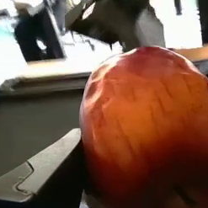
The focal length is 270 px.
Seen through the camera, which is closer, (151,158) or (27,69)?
(151,158)

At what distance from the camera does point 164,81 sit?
0.086 metres

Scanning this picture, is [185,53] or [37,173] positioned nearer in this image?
[37,173]

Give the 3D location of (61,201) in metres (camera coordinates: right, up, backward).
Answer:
(-0.010, -0.025, -0.072)

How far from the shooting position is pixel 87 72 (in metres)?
0.668

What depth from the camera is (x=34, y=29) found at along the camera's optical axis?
2282mm

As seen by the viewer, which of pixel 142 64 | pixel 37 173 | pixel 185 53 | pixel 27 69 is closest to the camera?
pixel 37 173

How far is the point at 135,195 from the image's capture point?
0.270 ft

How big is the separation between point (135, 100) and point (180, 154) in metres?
0.021

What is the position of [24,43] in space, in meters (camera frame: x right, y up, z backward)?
(-0.655, 0.511, -2.357)

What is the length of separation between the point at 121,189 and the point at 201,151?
0.086 ft

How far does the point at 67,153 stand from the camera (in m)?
0.082

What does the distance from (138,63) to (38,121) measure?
509 mm

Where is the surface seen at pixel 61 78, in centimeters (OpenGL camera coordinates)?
(-10.4, 6.5, -69.1)

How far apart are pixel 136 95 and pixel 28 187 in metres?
0.040

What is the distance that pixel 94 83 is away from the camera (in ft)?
0.323

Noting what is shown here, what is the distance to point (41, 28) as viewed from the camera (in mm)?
2252

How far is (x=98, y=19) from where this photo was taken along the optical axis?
204mm

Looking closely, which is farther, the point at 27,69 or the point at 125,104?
the point at 27,69

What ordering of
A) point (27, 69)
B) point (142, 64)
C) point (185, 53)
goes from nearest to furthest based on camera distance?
1. point (142, 64)
2. point (185, 53)
3. point (27, 69)

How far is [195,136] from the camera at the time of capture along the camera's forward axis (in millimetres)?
78
